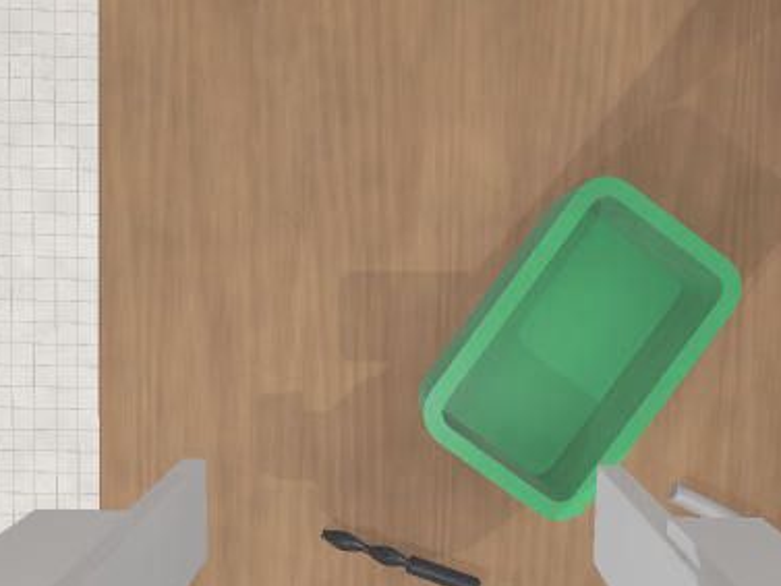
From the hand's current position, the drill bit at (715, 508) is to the right.
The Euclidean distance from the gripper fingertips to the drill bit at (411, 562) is 17.7 cm.
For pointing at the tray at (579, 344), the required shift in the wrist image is up.
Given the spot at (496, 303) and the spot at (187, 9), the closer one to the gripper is the spot at (496, 303).
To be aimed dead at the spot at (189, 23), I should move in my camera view up.
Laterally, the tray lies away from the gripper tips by 7.9 cm to the right.
